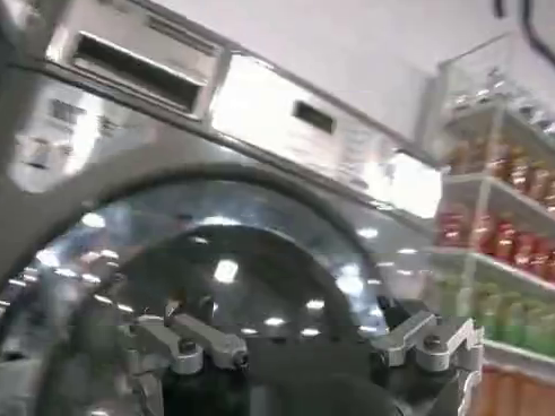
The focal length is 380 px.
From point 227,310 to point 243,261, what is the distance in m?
0.067

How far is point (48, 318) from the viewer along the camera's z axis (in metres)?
0.411

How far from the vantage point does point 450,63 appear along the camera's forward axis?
1777 millimetres

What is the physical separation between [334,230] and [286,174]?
0.360 feet

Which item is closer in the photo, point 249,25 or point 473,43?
point 249,25

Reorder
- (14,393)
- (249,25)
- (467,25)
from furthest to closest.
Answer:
(467,25), (249,25), (14,393)

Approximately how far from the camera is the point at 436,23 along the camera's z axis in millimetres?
1916

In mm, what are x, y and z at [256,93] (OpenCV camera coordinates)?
(-29, -154, 506)

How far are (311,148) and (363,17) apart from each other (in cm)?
143.0

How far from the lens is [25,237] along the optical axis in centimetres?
40.6

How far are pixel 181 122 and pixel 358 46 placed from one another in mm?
1428

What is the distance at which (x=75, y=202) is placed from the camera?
425 mm

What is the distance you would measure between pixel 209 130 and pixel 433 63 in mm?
1778

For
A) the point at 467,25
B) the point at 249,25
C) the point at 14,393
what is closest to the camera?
the point at 14,393

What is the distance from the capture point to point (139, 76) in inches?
18.02

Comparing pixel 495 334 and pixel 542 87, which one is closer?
pixel 495 334

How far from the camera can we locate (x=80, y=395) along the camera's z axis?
0.419 meters

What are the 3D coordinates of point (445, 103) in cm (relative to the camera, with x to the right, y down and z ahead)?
(80.4, -49.8, 177.9)

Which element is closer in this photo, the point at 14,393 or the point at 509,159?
the point at 14,393

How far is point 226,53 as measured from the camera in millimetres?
496

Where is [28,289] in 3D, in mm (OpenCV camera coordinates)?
(-271, 89, 405)

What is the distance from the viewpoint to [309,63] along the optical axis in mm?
1543

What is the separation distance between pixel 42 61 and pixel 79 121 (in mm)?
79
